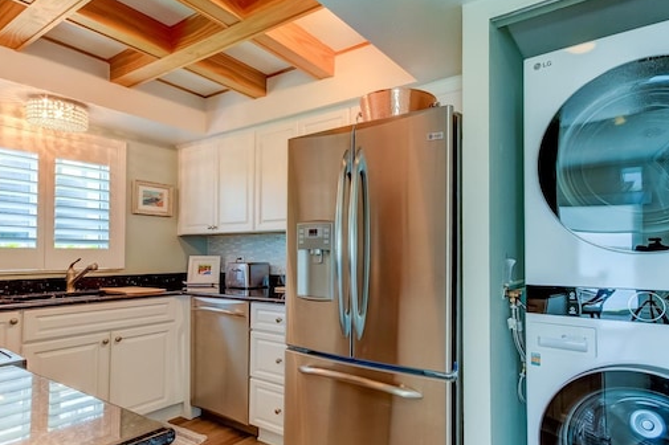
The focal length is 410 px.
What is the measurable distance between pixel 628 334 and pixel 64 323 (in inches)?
110

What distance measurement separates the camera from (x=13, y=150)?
2863mm

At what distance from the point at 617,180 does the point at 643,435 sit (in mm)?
746

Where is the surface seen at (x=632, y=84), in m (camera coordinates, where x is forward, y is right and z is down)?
(1.21, 0.91, -0.42)

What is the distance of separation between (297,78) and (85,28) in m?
1.25

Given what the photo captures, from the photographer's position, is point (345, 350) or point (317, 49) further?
point (317, 49)

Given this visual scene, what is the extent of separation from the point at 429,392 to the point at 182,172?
9.95 feet

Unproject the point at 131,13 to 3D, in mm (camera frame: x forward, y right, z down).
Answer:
(2337, -1090, -1129)

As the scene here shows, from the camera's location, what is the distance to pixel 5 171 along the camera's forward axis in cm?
282

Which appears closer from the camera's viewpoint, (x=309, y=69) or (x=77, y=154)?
(x=309, y=69)

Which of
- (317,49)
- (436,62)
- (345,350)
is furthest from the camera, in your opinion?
(317,49)

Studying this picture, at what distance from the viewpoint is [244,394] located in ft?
8.73

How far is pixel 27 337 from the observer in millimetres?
2349

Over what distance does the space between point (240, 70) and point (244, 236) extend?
1.38 meters

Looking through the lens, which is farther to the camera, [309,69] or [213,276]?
[213,276]

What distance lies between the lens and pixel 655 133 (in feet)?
3.86

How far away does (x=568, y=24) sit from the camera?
1.74 metres

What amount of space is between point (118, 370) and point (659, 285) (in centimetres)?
289

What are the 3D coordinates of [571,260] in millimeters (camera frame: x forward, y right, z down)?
(1289, 770, 123)

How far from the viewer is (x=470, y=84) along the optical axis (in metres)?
1.58

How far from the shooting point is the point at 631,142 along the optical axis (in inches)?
47.6

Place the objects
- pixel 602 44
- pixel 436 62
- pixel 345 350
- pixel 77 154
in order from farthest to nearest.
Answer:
pixel 77 154 > pixel 436 62 > pixel 345 350 > pixel 602 44

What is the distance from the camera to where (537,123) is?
54.8 inches
